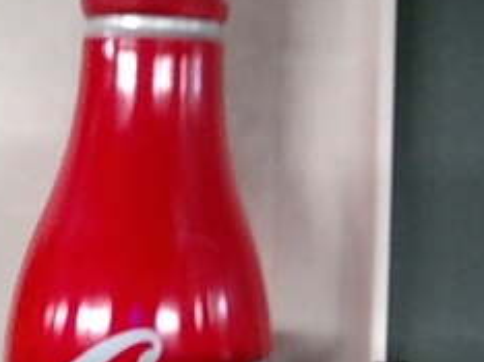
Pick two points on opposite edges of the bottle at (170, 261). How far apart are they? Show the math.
Physical size ≈ 4.5 cm
Edge pixels: (25, 261), (257, 261)
Apparent size = 257 - 25 = 232 px
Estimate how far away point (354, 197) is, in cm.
18.4
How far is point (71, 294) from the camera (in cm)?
14.4
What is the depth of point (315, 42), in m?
0.186
